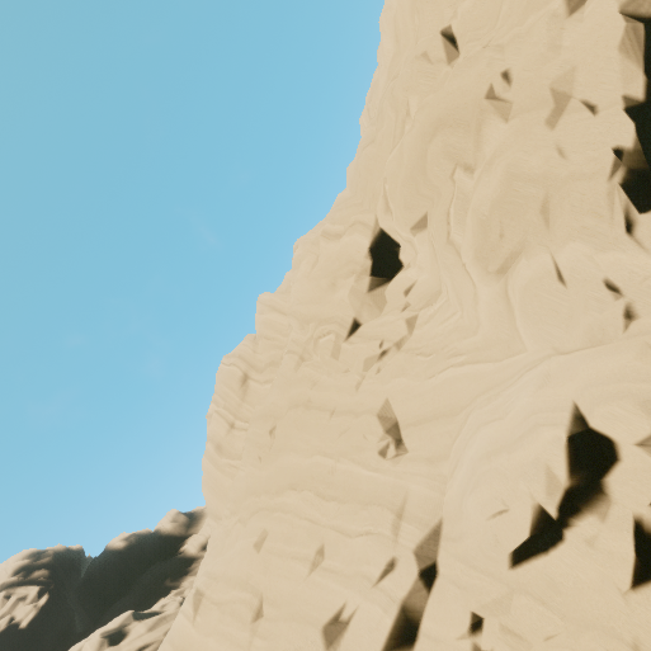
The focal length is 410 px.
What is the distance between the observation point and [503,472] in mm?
9418

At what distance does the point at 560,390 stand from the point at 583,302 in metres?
2.17

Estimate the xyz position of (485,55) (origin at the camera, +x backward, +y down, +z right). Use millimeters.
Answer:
(-12258, -7900, 4630)

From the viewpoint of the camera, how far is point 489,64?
1213 cm

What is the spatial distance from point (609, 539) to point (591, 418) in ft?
8.12

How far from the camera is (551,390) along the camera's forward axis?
31.8 feet

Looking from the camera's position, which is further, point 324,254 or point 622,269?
point 324,254

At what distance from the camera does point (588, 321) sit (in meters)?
9.88

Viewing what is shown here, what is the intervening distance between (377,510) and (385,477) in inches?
49.8

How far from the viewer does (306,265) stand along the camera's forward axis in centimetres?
2111

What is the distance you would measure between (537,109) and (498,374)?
720 centimetres

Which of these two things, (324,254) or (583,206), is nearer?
(583,206)

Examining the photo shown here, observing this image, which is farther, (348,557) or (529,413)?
(348,557)

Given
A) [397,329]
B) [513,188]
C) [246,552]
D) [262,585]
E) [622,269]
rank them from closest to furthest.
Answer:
1. [622,269]
2. [513,188]
3. [262,585]
4. [246,552]
5. [397,329]

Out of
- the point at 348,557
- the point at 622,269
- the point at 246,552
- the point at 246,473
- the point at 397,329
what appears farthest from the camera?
the point at 246,473

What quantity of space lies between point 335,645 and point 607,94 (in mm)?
15504

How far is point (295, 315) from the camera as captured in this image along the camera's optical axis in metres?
21.3

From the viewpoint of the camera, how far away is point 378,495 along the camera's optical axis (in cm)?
1290

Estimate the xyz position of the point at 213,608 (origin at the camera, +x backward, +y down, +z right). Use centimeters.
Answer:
(-1406, 1001, -398)

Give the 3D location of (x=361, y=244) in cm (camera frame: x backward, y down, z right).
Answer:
(-1867, -370, 156)

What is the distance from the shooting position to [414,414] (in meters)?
14.7

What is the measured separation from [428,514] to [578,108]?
1131cm

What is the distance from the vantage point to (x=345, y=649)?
1056cm
